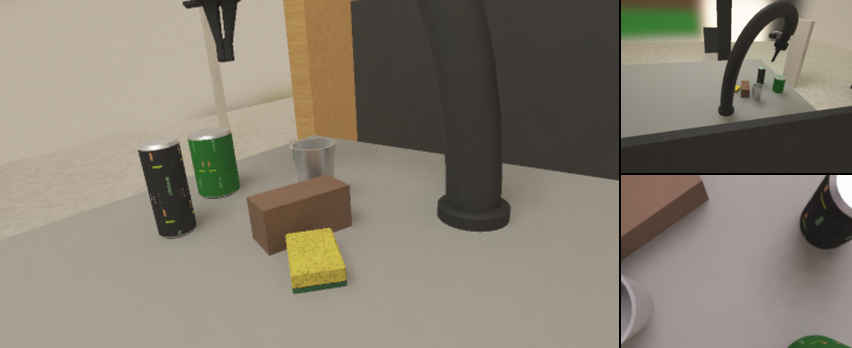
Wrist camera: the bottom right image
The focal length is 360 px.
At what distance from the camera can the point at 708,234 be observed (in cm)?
36.3

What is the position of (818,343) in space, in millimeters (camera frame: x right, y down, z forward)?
(66, 66, 285)

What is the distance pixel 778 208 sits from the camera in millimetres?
364

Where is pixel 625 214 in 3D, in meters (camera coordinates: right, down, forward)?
(-0.097, -0.041, 0.306)

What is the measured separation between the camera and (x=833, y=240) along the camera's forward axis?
0.998 ft

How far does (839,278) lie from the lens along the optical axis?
0.355m

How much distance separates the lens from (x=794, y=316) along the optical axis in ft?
1.156

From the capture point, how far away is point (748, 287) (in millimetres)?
356

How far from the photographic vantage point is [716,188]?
368mm

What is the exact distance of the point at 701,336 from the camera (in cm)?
35.2

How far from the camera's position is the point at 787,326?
0.352m
